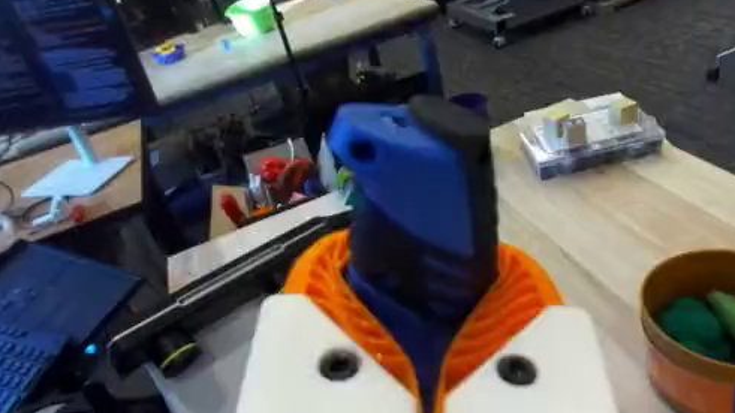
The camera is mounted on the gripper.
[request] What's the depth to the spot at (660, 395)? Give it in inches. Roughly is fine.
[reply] 18 in
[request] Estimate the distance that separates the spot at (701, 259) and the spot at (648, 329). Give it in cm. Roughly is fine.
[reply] 10 cm
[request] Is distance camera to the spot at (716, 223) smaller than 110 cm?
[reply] yep
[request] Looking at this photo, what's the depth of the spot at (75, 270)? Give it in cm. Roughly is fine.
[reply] 89 cm
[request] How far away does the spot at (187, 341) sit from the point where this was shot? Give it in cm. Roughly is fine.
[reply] 27 cm
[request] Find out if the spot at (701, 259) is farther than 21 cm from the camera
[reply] yep
